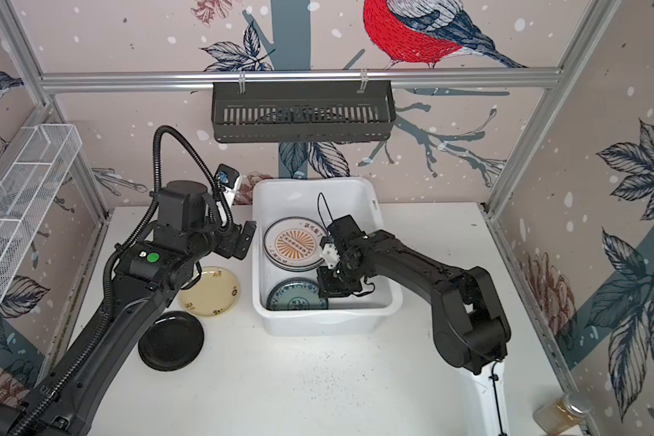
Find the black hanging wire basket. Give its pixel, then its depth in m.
(264, 112), 1.081 m
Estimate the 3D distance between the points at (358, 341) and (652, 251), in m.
0.569
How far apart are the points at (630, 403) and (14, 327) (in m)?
1.252
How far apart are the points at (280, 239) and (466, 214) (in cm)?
56.5
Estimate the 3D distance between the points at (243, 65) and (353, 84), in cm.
25.9
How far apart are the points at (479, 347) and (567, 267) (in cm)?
60.1
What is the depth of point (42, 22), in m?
0.881
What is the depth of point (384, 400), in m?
0.874
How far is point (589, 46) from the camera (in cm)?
87.2
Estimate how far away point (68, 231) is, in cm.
112.4
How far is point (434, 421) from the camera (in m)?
0.858
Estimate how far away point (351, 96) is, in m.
0.947
